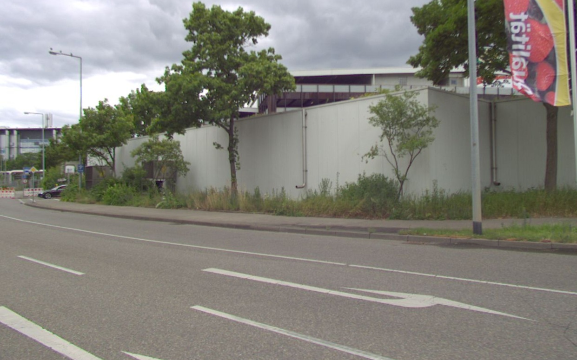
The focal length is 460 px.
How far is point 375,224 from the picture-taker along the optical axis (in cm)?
1423

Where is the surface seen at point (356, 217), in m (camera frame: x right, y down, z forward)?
(2.32, 1.26, 16.02)

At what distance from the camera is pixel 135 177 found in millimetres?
31834

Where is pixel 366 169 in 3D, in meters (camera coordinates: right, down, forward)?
(3.09, -0.40, 18.55)

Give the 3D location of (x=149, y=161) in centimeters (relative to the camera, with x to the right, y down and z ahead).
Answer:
(-799, -101, 2664)

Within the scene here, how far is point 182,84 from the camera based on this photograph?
19.1 metres

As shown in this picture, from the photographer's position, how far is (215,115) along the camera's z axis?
20467mm

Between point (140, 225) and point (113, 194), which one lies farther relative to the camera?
point (113, 194)

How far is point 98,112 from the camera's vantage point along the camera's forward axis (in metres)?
30.2

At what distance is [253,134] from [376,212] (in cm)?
993

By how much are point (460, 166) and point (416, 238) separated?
25.8 ft

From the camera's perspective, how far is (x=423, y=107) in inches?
651

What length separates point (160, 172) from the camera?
2898 centimetres

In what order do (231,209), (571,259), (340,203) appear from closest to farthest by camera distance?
(571,259), (340,203), (231,209)

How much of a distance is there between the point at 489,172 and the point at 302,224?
30.9ft

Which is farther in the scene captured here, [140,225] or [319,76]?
[319,76]

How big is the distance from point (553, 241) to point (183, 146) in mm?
23224

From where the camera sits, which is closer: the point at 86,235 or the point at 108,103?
the point at 86,235

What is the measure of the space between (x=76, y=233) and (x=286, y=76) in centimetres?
1021

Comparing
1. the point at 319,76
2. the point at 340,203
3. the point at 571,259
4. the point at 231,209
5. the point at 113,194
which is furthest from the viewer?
the point at 319,76

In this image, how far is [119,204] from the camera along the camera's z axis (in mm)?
28088

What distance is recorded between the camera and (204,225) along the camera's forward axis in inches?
638

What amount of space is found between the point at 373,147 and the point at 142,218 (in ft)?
32.8
